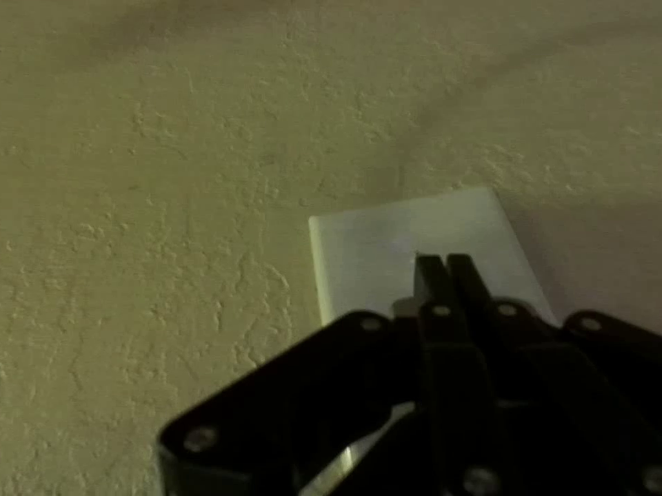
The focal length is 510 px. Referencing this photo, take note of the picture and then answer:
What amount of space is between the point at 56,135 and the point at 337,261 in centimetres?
18.3

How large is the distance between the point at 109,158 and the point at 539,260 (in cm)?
21.1

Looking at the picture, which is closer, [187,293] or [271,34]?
[187,293]

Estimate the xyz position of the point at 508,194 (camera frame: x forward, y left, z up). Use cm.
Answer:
(21.2, -7.6, 2.3)

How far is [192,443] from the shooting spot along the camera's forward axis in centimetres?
8.4

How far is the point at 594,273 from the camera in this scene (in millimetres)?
184

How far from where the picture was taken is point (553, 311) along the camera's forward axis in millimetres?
177

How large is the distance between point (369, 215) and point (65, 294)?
129mm

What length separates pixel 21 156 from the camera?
0.274 m

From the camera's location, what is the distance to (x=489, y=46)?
279 mm

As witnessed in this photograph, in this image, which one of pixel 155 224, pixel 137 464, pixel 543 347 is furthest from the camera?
pixel 155 224

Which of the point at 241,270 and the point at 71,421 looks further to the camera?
the point at 241,270

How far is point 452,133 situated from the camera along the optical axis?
9.43 inches

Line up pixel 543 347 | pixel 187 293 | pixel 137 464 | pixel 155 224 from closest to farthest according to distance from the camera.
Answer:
pixel 137 464 → pixel 543 347 → pixel 187 293 → pixel 155 224

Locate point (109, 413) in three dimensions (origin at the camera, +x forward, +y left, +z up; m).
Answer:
(0.177, 0.075, -0.057)

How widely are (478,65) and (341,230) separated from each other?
13.1cm

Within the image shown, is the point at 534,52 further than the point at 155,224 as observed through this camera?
Yes

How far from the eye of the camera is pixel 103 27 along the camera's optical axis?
34.9 cm

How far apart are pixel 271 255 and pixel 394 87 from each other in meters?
0.120

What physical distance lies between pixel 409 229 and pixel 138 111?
17.2 centimetres

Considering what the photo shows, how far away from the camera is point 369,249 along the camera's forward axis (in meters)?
0.203

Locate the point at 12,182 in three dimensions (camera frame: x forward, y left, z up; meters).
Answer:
(0.262, 0.159, 0.033)

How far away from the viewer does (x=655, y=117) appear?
228mm
